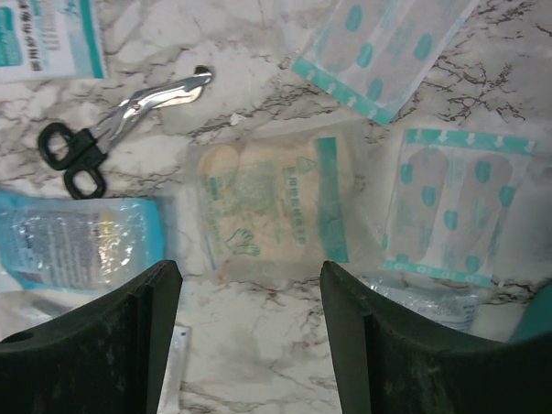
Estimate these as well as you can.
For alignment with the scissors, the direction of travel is left.
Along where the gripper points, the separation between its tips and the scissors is 12.2cm.
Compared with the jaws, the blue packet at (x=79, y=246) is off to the left.
